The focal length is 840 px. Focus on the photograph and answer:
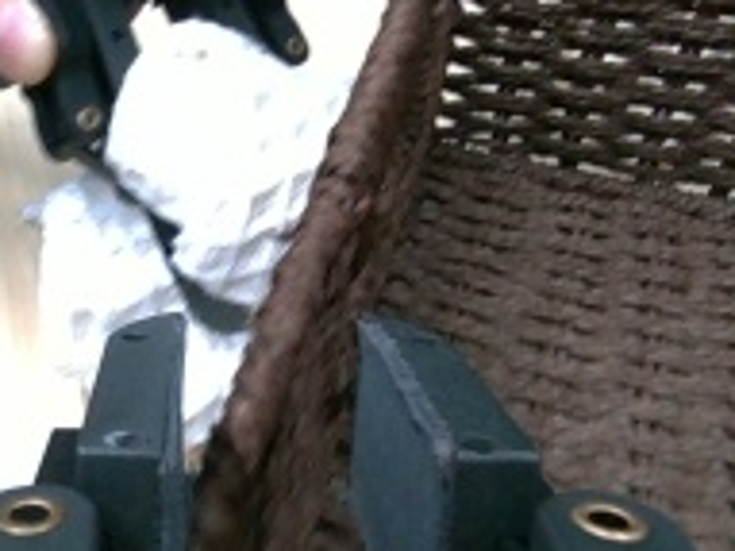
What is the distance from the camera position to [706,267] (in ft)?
0.95

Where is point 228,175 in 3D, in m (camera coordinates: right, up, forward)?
(-0.031, 0.022, 0.183)

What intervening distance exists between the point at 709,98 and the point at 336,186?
0.604 feet

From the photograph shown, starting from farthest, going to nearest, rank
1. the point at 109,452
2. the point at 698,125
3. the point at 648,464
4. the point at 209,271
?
the point at 698,125, the point at 648,464, the point at 209,271, the point at 109,452

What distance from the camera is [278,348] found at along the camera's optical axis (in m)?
0.12

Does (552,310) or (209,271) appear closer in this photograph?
(209,271)

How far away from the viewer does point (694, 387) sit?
256 millimetres

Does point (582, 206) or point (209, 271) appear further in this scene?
point (582, 206)

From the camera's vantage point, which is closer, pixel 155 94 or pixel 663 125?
pixel 155 94

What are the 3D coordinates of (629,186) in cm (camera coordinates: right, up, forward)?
(8.6, 3.0, 31.3)

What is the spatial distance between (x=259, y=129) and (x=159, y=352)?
105 millimetres

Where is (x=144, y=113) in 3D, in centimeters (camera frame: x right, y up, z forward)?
(-5.1, 3.7, 18.7)

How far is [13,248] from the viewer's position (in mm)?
295

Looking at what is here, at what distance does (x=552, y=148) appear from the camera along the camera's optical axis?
315mm

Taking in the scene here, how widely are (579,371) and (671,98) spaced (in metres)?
0.10

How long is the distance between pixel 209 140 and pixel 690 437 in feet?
0.50

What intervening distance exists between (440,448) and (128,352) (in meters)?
0.04

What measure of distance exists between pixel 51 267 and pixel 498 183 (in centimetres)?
16.0

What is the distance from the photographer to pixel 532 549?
0.07 metres

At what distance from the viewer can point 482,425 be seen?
0.08 meters

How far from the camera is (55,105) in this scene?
0.621 feet

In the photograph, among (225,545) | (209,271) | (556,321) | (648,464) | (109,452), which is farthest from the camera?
(556,321)

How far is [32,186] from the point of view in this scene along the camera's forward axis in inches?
12.61
